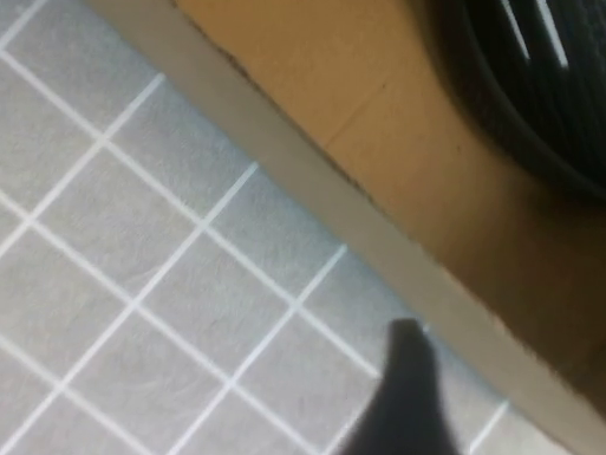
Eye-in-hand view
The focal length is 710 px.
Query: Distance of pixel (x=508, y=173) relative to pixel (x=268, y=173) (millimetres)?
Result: 102 millimetres.
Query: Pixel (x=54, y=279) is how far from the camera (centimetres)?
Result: 26.6 centimetres.
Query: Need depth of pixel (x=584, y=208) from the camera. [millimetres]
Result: 302 millimetres.
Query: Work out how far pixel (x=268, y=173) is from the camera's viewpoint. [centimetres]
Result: 27.1 centimetres.
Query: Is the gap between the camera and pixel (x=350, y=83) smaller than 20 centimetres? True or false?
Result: False.
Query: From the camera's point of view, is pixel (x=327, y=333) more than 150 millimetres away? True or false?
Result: True.
